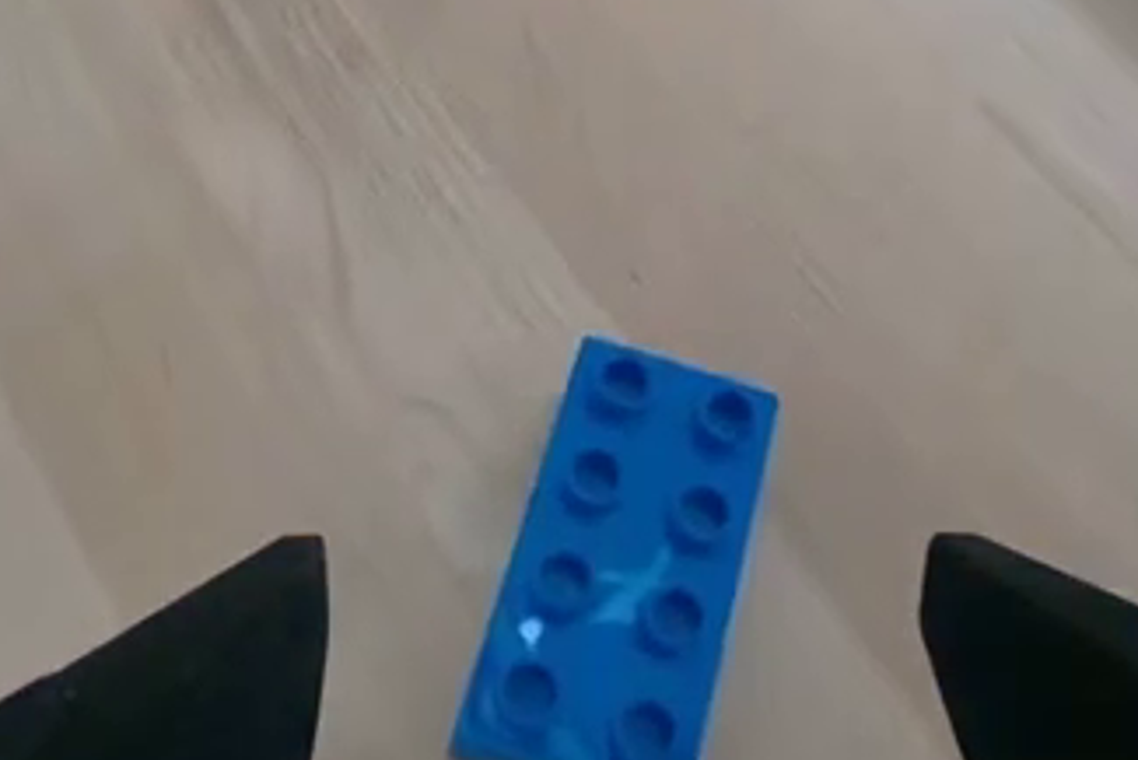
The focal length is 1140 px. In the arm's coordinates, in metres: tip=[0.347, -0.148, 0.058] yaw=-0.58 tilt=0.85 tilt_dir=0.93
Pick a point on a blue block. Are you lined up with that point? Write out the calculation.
Blue block: at (618, 572)
Going straight down, the gripper lands at: (572, 689)
Gap right in the picture ≈ 0.007 m
Gap up in the picture ≈ 0.017 m
Picture right, in the arm's axes = (cos(yaw), sin(yaw)) = (cos(-0.58), sin(-0.58)) = (0.836, -0.548)
Picture up, in the arm's axes = (-sin(yaw), cos(yaw)) = (0.548, 0.836)
Move = gap right * picture right + gap up * picture up = 0.007 * (0.836, -0.548) + 0.017 * (0.548, 0.836) = (0.015, 0.010) m
Target = tip + move = (0.347, -0.148) + (0.015, 0.010) = (0.362, -0.138) m
Length of the move = sqrt(0.015^2 + 0.010^2) = 0.018 m
Lined up (within 0.02 m)? 0.018 < 0.02, so yes
